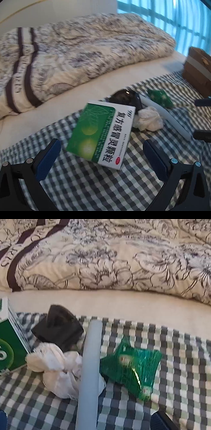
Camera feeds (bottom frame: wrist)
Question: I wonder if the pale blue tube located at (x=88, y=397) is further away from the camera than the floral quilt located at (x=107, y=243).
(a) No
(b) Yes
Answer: (a)

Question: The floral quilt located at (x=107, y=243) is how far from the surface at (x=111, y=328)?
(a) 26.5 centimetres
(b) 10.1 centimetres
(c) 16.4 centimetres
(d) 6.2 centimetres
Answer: (a)

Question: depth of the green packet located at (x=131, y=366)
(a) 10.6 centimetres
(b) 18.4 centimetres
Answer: (b)

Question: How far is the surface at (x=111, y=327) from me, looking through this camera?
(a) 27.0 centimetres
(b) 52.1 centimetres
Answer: (a)

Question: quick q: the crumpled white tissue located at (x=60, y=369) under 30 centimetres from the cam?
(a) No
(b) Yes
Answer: (b)

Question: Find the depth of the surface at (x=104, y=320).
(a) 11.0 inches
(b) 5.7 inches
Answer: (a)

